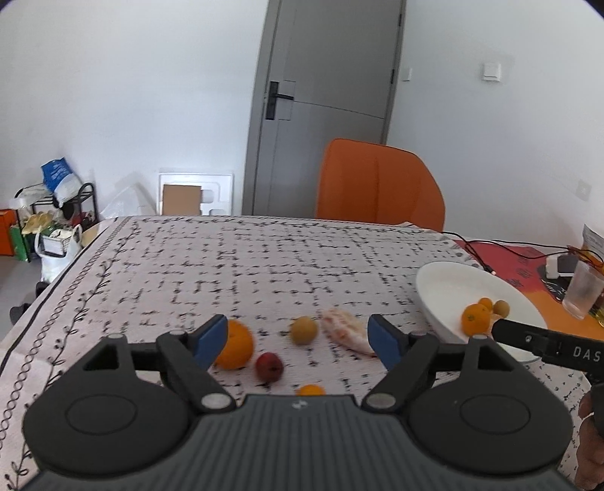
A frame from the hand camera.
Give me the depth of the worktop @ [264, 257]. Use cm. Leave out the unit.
38.8
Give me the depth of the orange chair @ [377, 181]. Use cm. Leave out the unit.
84.6
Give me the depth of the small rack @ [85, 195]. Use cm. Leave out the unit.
135.5
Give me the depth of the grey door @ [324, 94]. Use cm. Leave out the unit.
150.3
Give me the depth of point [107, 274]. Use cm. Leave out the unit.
29.7
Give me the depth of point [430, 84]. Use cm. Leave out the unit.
121.2
